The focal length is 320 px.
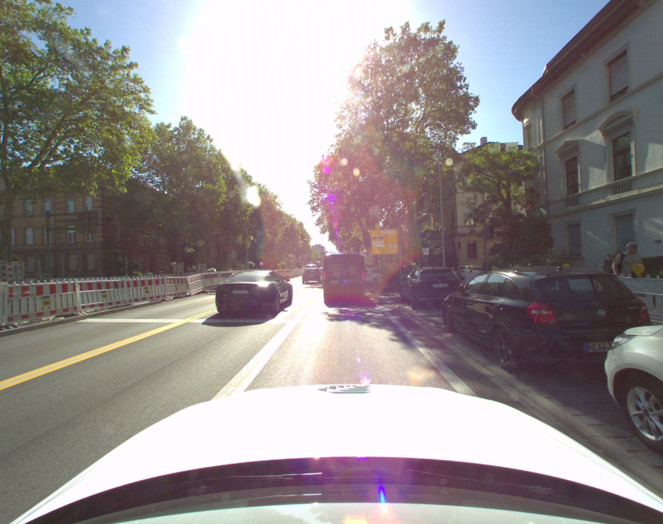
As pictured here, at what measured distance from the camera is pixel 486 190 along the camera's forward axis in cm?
2110

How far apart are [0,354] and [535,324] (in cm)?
873

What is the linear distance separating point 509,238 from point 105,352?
22121mm

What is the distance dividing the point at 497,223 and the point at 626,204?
6492 millimetres

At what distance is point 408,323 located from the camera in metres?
8.34

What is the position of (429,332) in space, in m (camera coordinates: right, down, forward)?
(2.20, 1.56, 7.04)

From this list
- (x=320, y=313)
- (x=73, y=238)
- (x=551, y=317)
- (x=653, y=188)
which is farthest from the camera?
(x=73, y=238)

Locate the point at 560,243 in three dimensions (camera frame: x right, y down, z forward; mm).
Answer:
(14039, -1098, 19156)

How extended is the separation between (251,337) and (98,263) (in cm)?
4323

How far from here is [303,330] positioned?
7.64m

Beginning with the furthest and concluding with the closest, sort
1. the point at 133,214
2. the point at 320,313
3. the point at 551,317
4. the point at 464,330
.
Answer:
the point at 133,214, the point at 320,313, the point at 464,330, the point at 551,317

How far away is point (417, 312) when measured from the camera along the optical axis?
1011 cm

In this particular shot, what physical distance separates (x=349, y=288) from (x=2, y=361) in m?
11.2

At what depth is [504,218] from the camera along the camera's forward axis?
786 inches

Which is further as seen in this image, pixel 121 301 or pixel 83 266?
pixel 83 266

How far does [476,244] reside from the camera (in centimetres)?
3593

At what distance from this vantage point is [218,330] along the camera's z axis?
305 inches

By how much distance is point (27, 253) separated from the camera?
41.7m

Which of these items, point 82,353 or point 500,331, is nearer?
point 500,331

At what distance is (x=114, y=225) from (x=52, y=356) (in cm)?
4483

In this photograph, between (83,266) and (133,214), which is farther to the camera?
(83,266)

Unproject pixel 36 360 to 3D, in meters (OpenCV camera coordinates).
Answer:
(-4.88, 1.61, 5.41)

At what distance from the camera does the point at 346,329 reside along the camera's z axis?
7.69 metres
